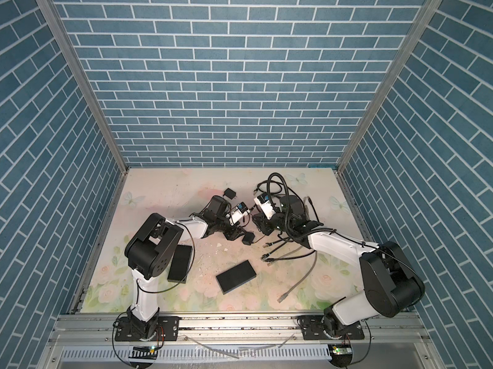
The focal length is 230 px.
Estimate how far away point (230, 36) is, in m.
0.79
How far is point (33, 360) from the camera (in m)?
0.67
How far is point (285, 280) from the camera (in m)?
0.86
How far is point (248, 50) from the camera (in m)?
0.82
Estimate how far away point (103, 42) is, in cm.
80.4
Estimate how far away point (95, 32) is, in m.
0.79
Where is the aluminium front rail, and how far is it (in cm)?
(245, 329), 76.1 cm
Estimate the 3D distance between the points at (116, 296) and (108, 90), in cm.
81.7
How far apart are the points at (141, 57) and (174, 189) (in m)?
0.59
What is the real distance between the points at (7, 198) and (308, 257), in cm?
99.1
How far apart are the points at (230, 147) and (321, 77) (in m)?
0.50
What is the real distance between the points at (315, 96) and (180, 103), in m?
0.58
